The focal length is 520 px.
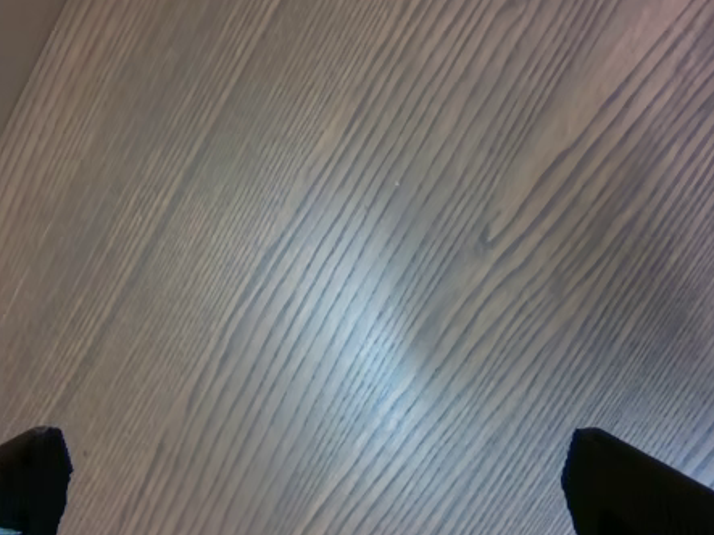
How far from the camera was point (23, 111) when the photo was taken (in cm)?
40.2

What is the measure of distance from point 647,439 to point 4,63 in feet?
1.712

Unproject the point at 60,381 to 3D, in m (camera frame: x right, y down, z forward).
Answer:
(-0.234, 0.090, 0.392)

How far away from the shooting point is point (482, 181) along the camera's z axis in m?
0.339

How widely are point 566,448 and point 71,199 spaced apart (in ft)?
1.288

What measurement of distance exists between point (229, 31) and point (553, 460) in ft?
1.181

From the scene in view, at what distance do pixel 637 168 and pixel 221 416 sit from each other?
31.3 cm

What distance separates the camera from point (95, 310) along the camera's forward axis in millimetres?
387

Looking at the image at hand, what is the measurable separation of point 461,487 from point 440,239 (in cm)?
15.8

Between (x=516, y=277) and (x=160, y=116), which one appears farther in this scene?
(x=160, y=116)

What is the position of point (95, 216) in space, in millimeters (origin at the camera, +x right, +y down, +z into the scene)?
(-203, -39, 388)

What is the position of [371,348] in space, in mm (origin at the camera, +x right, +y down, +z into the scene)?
(9, 54, 350)

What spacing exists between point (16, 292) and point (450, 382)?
1.132 feet

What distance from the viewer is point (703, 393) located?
0.316 meters

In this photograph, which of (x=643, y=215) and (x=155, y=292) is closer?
(x=643, y=215)

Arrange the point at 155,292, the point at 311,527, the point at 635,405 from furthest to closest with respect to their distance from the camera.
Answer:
the point at 155,292, the point at 311,527, the point at 635,405

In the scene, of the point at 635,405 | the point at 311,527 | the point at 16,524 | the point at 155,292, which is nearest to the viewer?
the point at 16,524

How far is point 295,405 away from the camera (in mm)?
358

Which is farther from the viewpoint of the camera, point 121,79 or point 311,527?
point 121,79

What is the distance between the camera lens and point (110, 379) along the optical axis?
15.11 inches

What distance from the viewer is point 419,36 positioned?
1.138 ft

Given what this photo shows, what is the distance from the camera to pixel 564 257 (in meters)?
0.330

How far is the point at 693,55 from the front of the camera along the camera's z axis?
31.9 cm
